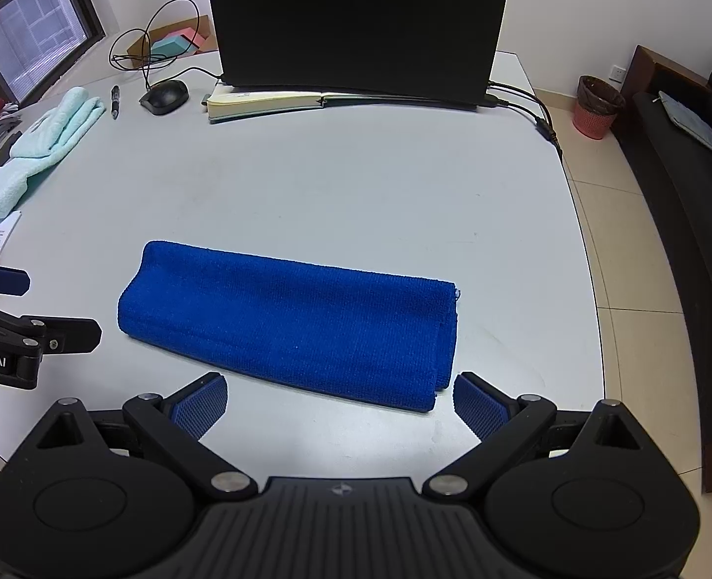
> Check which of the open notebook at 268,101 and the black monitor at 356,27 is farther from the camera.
The open notebook
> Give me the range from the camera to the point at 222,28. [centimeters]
31.2 centimeters
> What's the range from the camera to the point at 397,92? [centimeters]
37.7 centimeters
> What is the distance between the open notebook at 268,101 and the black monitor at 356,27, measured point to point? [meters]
0.136 meters
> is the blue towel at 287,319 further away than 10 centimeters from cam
Yes
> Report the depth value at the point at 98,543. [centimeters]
3.3 centimeters
